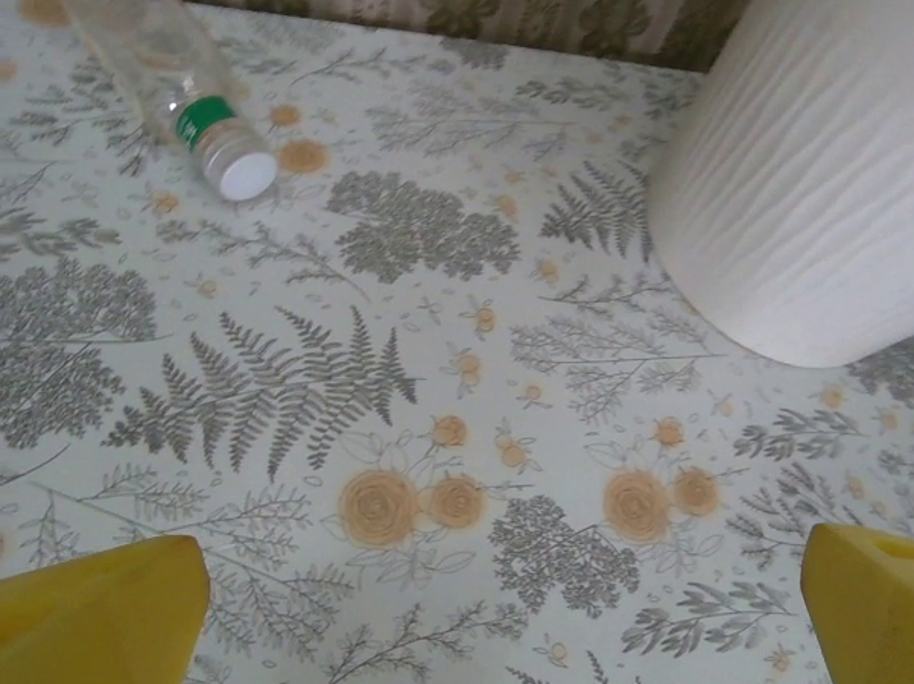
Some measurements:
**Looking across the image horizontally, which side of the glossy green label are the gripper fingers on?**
right

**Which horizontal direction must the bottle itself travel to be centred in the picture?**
right

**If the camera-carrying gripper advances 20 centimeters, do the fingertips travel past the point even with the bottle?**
No.

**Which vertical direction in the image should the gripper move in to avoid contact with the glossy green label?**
down

